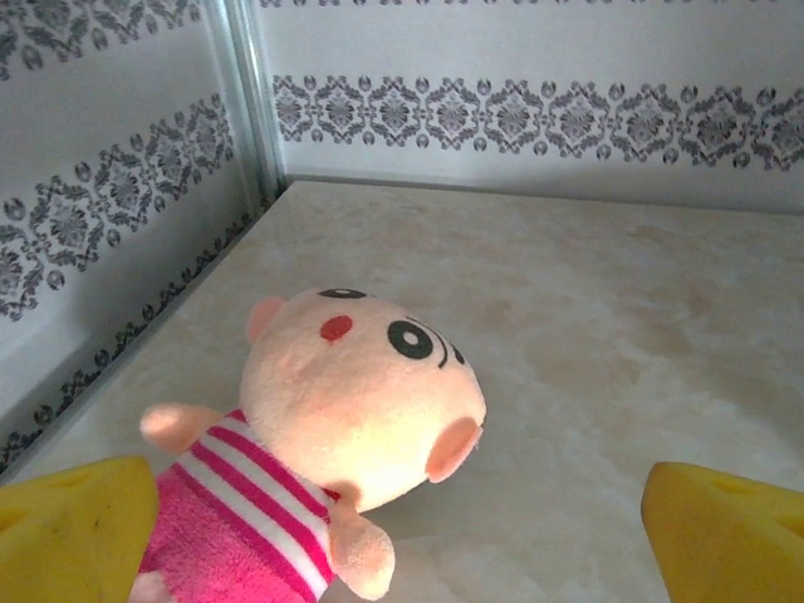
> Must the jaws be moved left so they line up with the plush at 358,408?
Yep
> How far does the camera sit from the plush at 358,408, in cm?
Roughly 19.7 cm.
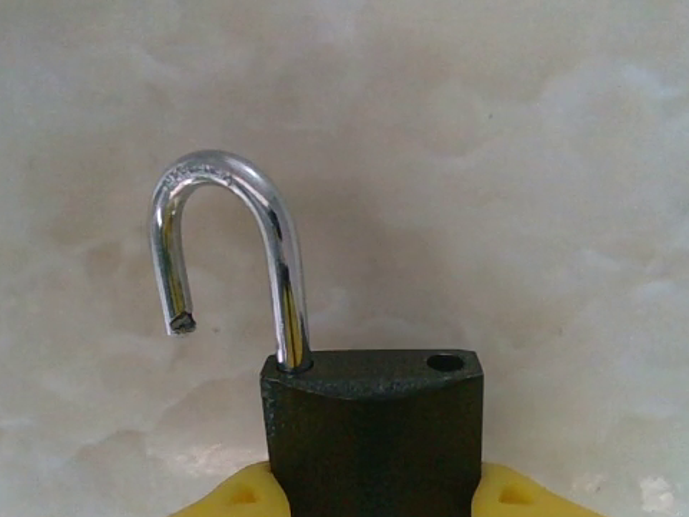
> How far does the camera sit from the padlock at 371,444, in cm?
Roughly 8.1 cm.
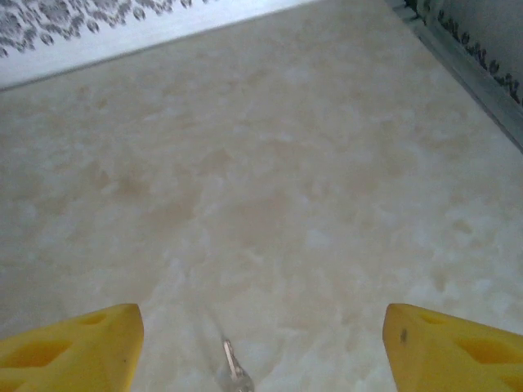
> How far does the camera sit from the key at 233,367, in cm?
Roughly 21.4 cm.
